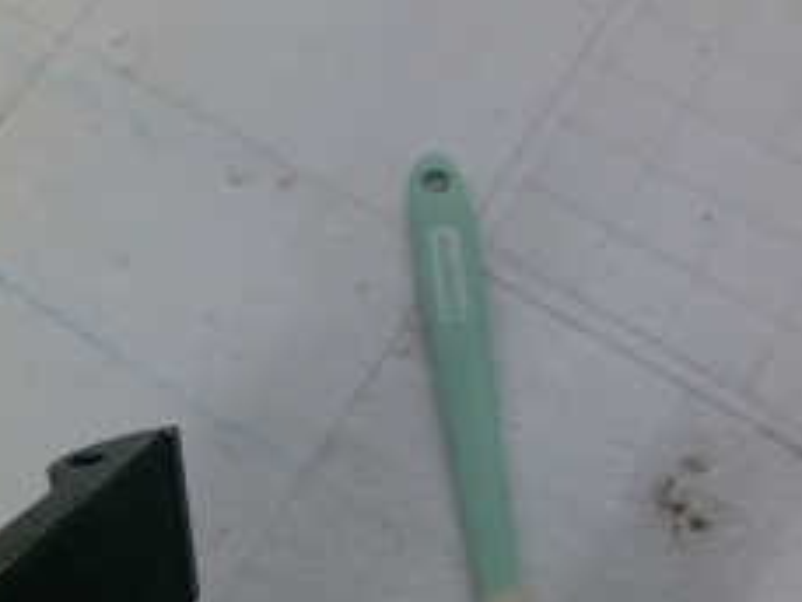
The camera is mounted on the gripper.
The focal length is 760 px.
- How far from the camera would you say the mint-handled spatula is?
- roughly 180 millimetres
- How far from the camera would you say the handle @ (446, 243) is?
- roughly 188 millimetres
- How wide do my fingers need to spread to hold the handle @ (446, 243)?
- roughly 13 millimetres
